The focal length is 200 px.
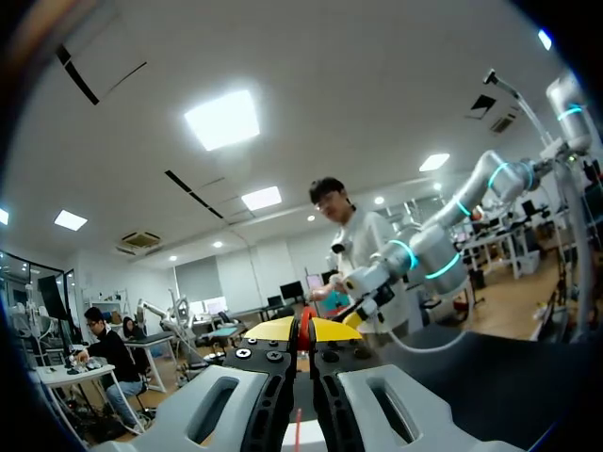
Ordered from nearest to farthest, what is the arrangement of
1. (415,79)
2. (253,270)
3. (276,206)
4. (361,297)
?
1. (361,297)
2. (415,79)
3. (276,206)
4. (253,270)

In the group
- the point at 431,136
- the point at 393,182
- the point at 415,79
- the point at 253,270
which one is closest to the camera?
the point at 415,79

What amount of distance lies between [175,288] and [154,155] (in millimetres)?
4739

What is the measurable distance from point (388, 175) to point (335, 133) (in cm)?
214.6

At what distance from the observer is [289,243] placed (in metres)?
5.22

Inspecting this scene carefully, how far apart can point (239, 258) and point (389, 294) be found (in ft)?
16.67

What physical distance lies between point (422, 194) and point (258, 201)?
469.5cm

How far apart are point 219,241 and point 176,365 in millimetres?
2885

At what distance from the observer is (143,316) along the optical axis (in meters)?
1.73

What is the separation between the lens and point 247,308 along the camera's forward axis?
4.74m

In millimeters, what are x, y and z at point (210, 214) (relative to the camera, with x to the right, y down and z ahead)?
(-1643, -319, 3153)

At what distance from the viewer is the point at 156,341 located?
1871 millimetres

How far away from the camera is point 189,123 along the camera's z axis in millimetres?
1297

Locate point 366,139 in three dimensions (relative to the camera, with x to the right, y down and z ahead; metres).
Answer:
(0.850, -1.300, 2.486)

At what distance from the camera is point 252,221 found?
3.93 m

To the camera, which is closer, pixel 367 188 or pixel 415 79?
pixel 415 79

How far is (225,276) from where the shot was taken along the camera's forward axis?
493.7cm

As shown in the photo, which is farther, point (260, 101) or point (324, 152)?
point (324, 152)

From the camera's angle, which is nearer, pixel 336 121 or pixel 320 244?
pixel 336 121

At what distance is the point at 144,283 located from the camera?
3705 mm

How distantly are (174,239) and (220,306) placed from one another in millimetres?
2301

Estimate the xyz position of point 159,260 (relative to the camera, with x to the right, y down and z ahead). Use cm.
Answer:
(-370.4, 70.0, 403.4)

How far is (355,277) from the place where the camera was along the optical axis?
418 millimetres
